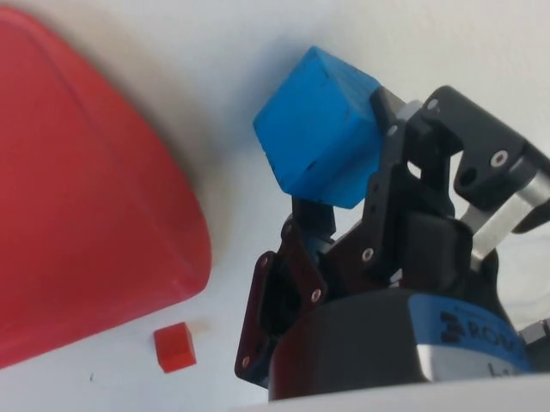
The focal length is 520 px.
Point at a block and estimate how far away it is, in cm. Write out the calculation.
Pixel: (173, 339)
Opposite edges: (169, 326), (180, 369)
Size in pixels = sqrt((180 - 169)^2 + (369 - 326)^2) = 44 px
Actual size: about 3.8 cm
Distance = focal length * actual size / size in pixels = 520 * 3.8 / 44 = 44.9 cm
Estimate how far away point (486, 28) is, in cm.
31.1
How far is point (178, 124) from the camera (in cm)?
29.7
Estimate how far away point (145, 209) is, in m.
0.338
